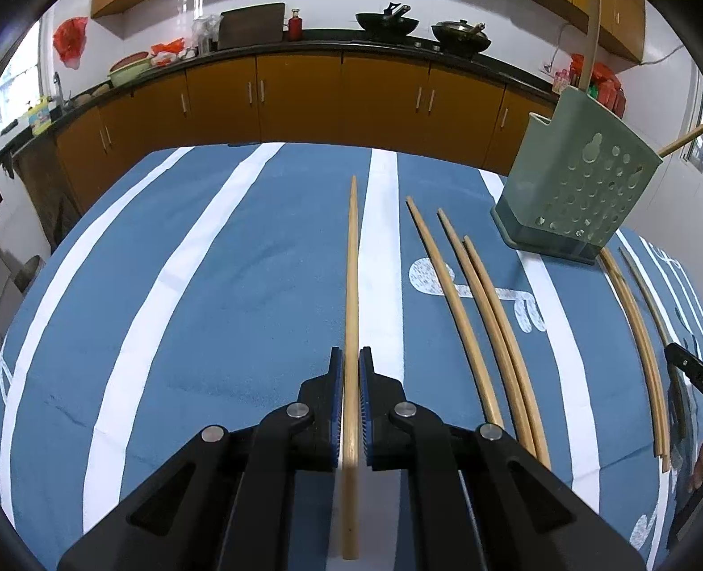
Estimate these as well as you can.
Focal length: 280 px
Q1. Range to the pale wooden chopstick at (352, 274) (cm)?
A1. The depth is 16.2 centimeters.

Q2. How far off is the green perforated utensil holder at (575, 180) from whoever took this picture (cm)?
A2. That's 14.2 centimeters.

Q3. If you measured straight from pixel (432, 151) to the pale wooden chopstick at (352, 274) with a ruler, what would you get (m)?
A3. The distance is about 1.294 meters.

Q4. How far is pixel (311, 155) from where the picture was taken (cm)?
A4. Its depth is about 26.8 centimeters.

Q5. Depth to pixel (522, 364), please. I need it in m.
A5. Roughly 0.128 meters from the viewpoint.

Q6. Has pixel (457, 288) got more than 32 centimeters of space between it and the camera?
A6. no

